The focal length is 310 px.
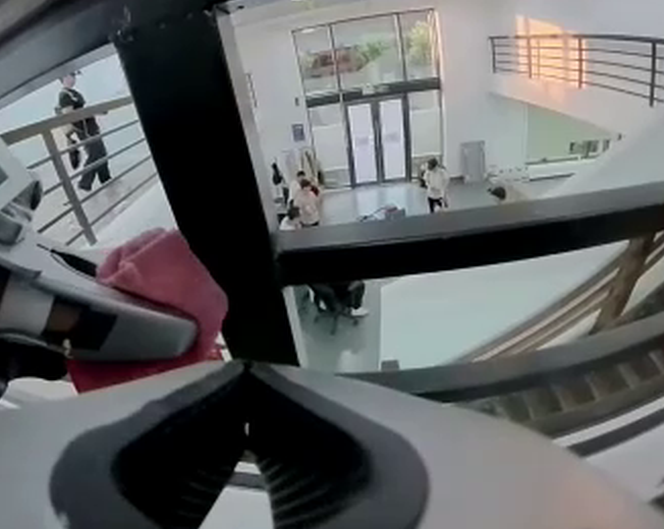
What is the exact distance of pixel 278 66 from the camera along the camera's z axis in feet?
20.49

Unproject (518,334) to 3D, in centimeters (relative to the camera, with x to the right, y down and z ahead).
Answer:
(151.3, 58.5, 245.4)

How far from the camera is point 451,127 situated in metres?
7.47

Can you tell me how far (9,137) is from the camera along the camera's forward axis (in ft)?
2.96

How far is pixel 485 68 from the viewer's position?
6598 mm

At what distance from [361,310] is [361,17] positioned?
6.41 meters

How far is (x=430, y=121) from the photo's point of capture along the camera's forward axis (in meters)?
7.63

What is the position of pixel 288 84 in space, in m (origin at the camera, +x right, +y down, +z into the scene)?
(-0.882, -4.293, 6.527)

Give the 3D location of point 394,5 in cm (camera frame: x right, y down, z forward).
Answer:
(177.3, -576.1, 570.2)

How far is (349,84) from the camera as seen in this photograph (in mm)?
6908

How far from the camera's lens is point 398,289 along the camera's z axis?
2.21 m

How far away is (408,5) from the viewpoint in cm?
572.1

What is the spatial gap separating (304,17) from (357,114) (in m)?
2.73

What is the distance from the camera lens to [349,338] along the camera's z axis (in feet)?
14.52
